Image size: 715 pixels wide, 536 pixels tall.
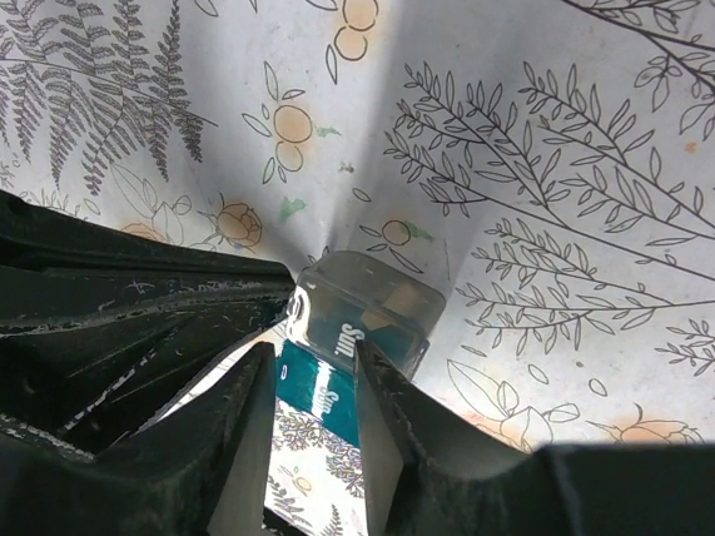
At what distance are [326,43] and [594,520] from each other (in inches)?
5.21

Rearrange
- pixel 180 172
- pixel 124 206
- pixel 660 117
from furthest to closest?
pixel 124 206
pixel 180 172
pixel 660 117

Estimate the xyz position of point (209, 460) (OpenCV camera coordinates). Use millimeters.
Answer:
(-19, 25, 69)

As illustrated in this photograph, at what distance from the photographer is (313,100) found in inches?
5.88

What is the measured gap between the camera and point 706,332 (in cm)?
13.2

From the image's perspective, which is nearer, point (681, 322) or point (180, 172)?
point (681, 322)

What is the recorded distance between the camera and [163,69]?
6.58 inches

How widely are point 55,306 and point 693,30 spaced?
14.3cm

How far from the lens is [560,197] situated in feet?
0.435

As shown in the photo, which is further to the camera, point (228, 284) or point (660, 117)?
point (228, 284)

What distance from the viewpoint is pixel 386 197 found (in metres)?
0.153

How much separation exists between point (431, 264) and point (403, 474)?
3.99 inches

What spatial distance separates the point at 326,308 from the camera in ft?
0.489

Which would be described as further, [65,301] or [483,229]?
[483,229]

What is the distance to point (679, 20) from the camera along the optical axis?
10.8 cm

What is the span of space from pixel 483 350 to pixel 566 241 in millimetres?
43

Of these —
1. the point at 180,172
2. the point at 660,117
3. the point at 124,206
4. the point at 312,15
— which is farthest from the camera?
the point at 124,206

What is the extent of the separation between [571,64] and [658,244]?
1.77 inches

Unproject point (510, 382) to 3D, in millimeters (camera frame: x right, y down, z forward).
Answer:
(45, 34, 164)

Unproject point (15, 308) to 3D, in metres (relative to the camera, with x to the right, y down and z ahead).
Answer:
(-0.074, 0.009, 0.111)

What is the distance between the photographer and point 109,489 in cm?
4.0

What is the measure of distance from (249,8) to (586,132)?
91mm

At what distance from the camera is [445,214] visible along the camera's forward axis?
14.8cm
